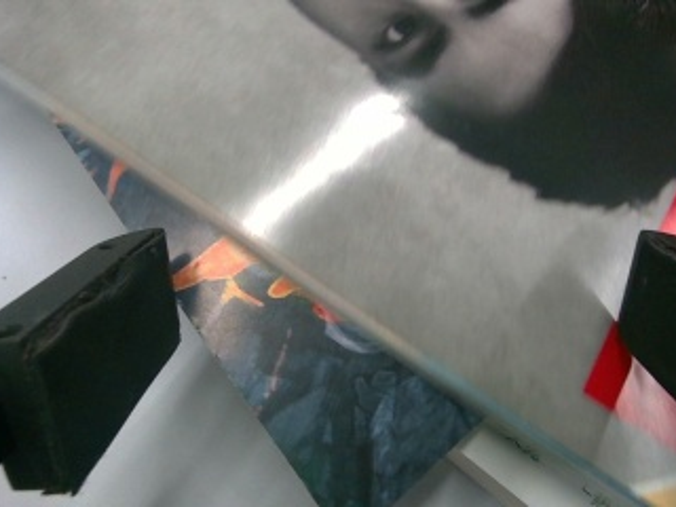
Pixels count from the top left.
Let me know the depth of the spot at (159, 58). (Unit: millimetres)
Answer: 104 mm
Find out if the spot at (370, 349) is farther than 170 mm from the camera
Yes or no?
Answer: no
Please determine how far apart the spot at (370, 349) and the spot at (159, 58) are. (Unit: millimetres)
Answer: 79 mm
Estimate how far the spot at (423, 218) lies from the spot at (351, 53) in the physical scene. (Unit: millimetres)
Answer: 44 mm
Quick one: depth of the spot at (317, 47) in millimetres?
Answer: 106 mm
